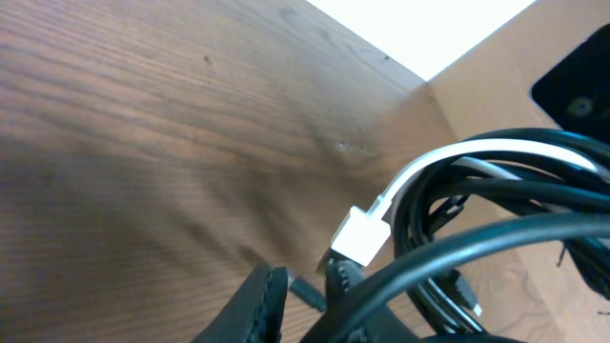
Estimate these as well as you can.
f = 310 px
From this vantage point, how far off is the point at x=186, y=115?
approx. 239 mm

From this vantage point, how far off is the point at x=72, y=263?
approx. 149 mm

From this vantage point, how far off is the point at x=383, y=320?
approx. 61 mm

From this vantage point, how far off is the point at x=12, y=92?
approx. 165 mm

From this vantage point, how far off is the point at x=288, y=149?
approx. 306 mm

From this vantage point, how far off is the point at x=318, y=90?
approx. 409 mm

